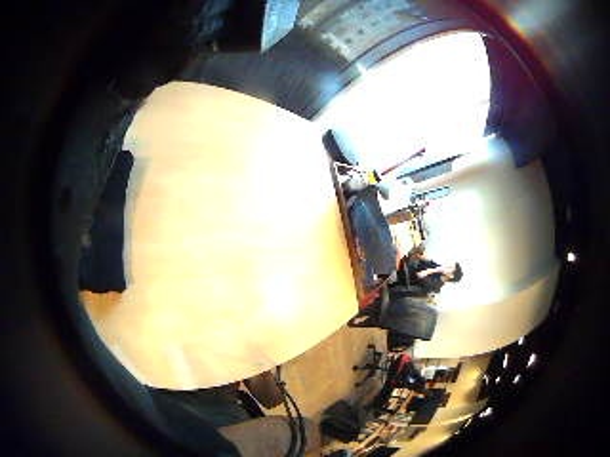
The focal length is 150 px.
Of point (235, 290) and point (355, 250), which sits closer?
point (235, 290)

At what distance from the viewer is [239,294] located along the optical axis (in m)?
0.21

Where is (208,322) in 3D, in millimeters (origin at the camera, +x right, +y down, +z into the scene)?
(-155, 179, 161)

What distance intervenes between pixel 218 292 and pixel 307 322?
0.21 metres

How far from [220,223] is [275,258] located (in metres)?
0.12

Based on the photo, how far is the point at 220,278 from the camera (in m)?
0.20

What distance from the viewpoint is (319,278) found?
342mm

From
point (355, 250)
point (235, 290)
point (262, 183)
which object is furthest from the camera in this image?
point (355, 250)

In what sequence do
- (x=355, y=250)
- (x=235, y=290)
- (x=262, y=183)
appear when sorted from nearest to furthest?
(x=235, y=290)
(x=262, y=183)
(x=355, y=250)

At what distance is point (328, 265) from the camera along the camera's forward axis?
0.38 metres

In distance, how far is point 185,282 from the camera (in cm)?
15.8

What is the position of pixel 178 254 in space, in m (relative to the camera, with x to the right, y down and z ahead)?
(-0.192, 0.068, 0.166)

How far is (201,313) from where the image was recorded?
157 mm

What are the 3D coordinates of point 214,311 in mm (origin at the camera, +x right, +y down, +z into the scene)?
(-145, 161, 173)

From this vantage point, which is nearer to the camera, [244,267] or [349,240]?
[244,267]

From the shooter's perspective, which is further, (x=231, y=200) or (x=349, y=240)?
(x=349, y=240)

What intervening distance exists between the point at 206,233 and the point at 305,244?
0.21 m

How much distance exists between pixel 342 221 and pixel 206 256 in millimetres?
391

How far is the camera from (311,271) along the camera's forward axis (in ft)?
1.09

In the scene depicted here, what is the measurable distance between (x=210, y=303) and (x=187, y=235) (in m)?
0.11

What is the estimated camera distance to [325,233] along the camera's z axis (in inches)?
15.86

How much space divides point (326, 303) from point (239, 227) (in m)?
0.29

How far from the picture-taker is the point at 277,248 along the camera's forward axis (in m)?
0.29
